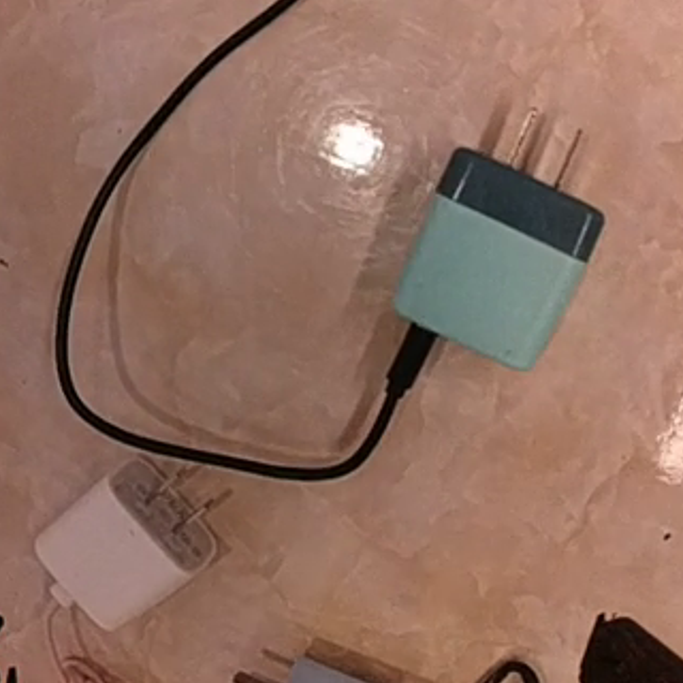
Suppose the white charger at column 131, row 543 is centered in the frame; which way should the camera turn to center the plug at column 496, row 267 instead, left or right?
Right.
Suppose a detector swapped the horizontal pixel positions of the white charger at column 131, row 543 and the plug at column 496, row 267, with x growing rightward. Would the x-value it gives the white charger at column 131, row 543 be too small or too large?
Too large.
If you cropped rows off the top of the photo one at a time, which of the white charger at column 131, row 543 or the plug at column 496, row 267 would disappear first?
The plug.
